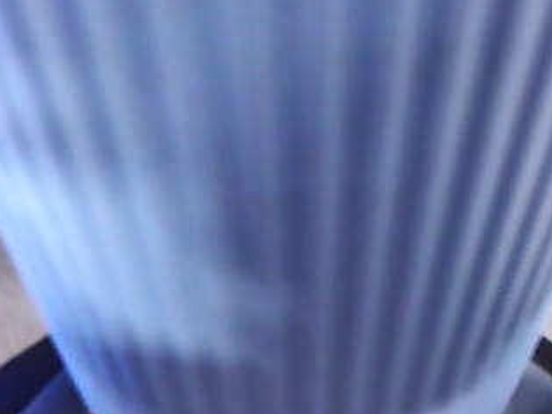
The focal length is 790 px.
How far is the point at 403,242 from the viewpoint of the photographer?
0.065 metres

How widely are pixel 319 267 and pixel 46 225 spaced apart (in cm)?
2.4

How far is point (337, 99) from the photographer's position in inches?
2.18

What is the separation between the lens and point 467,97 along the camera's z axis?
5.7 cm

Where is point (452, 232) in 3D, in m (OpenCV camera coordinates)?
(0.015, 0.002, 0.065)

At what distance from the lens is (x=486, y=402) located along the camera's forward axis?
0.299ft

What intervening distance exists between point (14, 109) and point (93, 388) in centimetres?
4.0

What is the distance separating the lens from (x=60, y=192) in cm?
6.6

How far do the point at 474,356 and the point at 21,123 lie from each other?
49 millimetres

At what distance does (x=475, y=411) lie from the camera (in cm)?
9.0

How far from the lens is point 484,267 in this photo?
0.229ft

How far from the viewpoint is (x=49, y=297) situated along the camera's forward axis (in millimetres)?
81

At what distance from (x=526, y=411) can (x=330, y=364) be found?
4.8cm

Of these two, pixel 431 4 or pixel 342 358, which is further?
pixel 342 358

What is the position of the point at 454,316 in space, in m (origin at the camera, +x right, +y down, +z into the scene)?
(0.017, 0.010, 0.073)

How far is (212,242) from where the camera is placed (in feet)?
0.210

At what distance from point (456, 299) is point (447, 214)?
1.1cm

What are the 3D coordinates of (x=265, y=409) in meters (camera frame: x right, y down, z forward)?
(-0.001, 0.020, 0.078)
